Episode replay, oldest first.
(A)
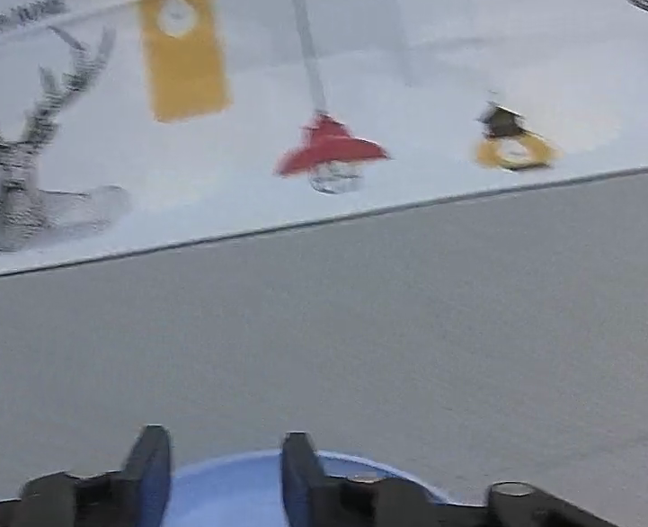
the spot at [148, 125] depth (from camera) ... 518mm
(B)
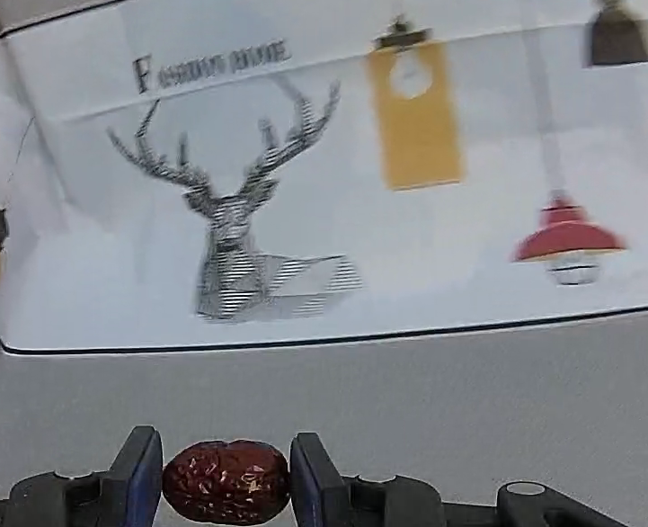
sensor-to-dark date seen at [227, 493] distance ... 125mm
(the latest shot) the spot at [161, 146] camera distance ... 552mm
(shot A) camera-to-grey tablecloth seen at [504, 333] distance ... 362mm
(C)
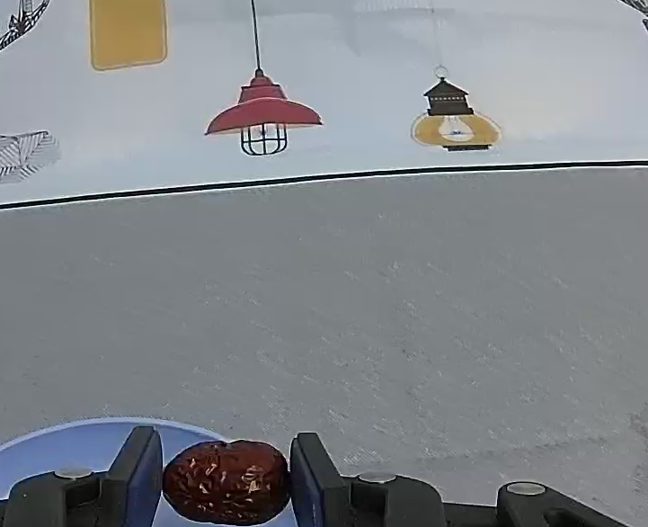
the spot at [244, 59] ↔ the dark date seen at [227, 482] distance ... 419mm
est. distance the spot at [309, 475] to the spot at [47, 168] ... 412mm
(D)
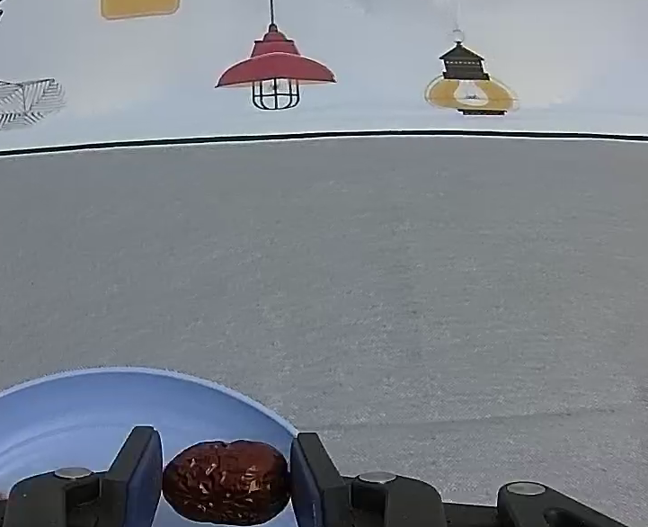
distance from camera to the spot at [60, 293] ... 334mm
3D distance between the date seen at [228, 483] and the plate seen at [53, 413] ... 166mm
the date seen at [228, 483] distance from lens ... 126mm
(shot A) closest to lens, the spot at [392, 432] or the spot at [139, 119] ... the spot at [392, 432]
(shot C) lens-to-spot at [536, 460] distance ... 286mm
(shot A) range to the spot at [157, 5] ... 514mm
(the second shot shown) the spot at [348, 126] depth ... 518mm
